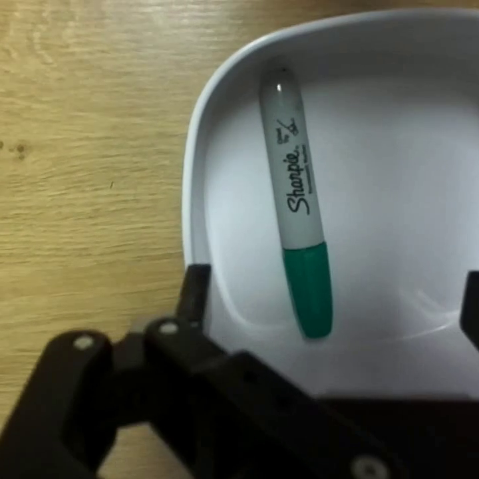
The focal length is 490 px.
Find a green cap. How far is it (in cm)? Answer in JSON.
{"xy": [305, 261], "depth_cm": 26.3}
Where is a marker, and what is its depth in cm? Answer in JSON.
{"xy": [281, 104], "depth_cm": 24.0}
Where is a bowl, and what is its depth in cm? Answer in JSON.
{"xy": [459, 100], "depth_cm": 25.0}
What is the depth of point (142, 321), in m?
0.274
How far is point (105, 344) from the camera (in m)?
0.117
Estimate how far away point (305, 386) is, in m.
0.277
